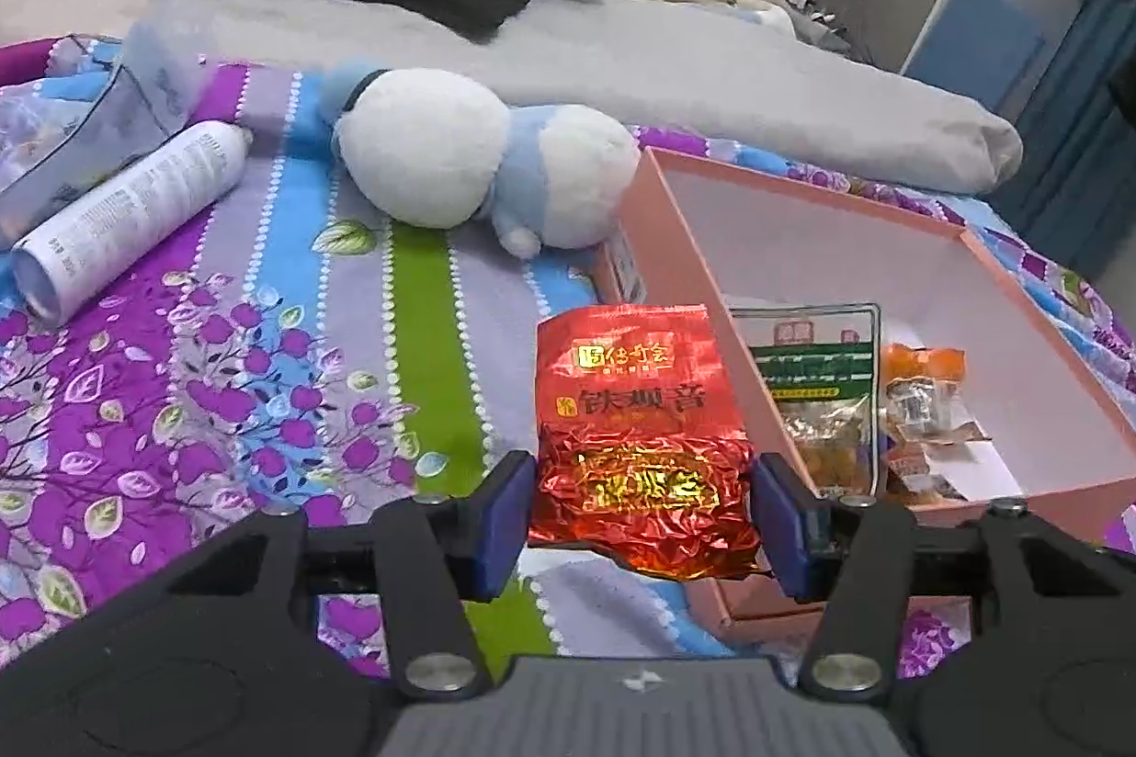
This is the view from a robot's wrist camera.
> Can I get the width of the red foil tea packet at (644, 446)? Round it.
5 centimeters
> What's the spatial distance between the red foil tea packet at (644, 446) and the pink box at (766, 221)? Round it.
41 centimeters
> I want to know how far the white cylindrical bottle at (119, 221) is from the camera. Round it.
33 centimeters
